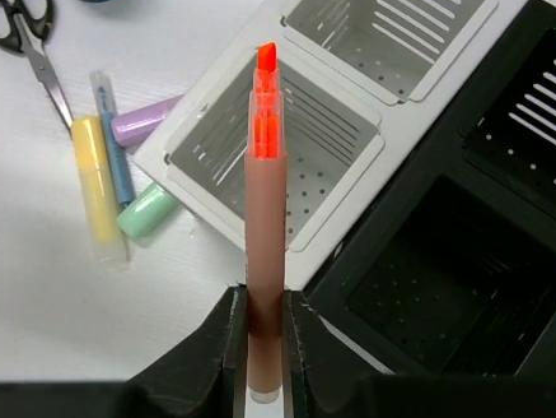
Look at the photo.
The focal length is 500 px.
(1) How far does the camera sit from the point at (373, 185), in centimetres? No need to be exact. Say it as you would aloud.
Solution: twenty-three centimetres
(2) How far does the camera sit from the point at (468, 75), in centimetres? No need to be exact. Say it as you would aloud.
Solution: twenty-four centimetres
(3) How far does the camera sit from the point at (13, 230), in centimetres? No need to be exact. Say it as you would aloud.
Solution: thirty-eight centimetres
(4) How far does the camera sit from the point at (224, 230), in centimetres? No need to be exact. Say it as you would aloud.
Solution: twenty-four centimetres
